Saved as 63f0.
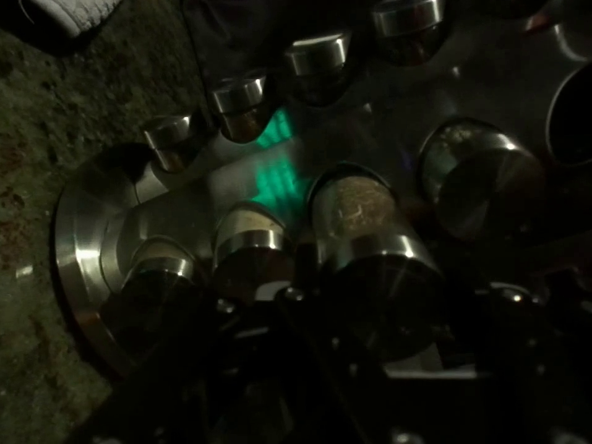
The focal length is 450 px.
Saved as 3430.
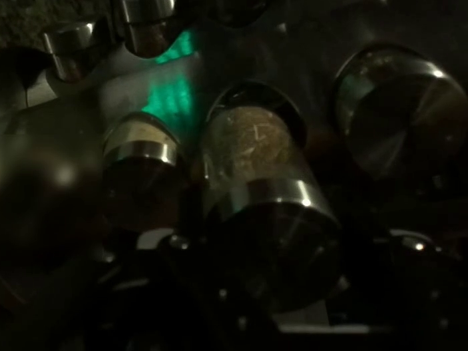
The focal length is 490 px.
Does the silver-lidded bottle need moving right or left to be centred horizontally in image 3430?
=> right
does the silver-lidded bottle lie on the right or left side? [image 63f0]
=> right
